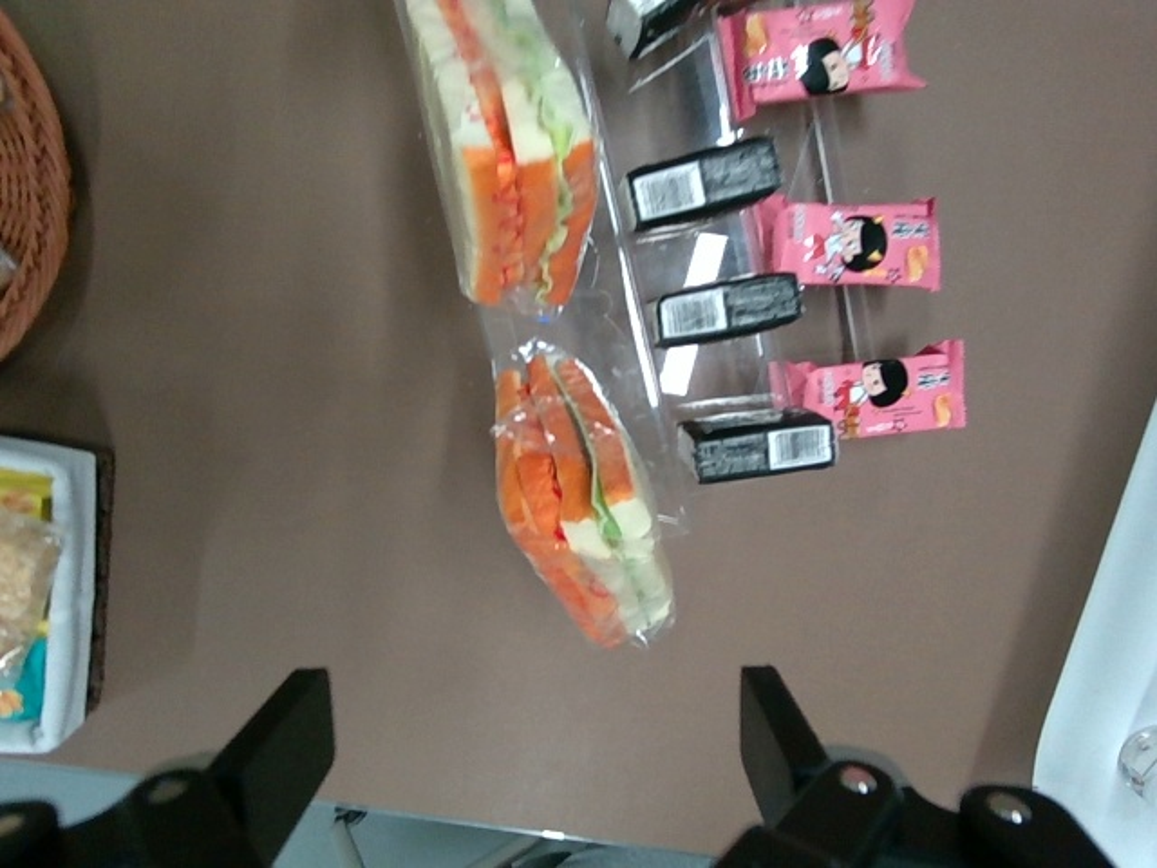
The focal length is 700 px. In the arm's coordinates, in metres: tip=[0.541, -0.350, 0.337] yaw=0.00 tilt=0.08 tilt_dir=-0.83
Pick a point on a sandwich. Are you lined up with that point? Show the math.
Sandwich: pixel (579, 503)
Where the gripper would land: (545, 529)
Gap right in the picture ≈ 0.013 m
Gap up in the picture ≈ 0.011 m
Picture right, in the arm's axes = (cos(yaw), sin(yaw)) = (cos(0.00), sin(0.00)) = (1.000, 0.000)
Picture up, in the arm's axes = (-sin(yaw), cos(yaw)) = (0.000, 1.000)
Move = gap right * picture right + gap up * picture up = 0.013 * (1.000, 0.000) + 0.011 * (0.000, 1.000) = (0.013, 0.011) m
New position = tip + move = (0.541, -0.350) + (0.013, 0.011) = (0.554, -0.339) m
Length of the move = sqrt(0.013^2 + 0.011^2) = 0.017 m
Lined up (within 0.02 m)? 0.017 < 0.02, so yes
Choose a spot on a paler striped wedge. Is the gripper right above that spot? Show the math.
Paler striped wedge: pixel (508, 163)
Where the gripper would land: (545, 529)
Gap right in the picture ≈ -0.007 m
Gap up in the picture ≈ 0.126 m
Picture right, in the arm's axes = (cos(yaw), sin(yaw)) = (cos(0.00), sin(0.00)) = (1.000, 0.000)
Picture up, in the arm's axes = (-sin(yaw), cos(yaw)) = (0.000, 1.000)
Move = gap right * picture right + gap up * picture up = -0.007 * (1.000, 0.000) + 0.126 * (0.000, 1.000) = (-0.007, 0.126) m
New position = tip + move = (0.541, -0.350) + (-0.007, 0.126) = (0.534, -0.224) m
Length of the move = sqrt((-0.007)^2 + 0.126^2) = 0.126 m
Lined up (within 0.02 m)? 0.126 >= 0.02, so no
